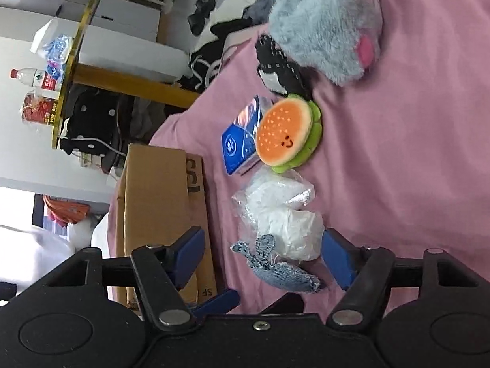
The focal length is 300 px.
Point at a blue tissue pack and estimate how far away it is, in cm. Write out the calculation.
Position in the image: (239, 155)
Edges: (233, 173), (252, 99)
Size in pixels = √((252 − 233)² + (173 − 99)²) = 76 px
Actual size ≈ 7.7 cm
Depth = focal length × actual size / size in pixels = 300 × 7.7 / 76 = 30.4 cm
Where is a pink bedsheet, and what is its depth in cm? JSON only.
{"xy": [447, 149], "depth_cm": 14.2}
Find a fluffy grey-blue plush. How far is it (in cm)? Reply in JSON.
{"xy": [320, 17], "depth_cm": 17.1}
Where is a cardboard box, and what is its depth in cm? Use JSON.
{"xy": [162, 192], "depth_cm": 32.4}
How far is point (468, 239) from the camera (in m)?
0.125
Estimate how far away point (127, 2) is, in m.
2.310
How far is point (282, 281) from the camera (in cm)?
19.9
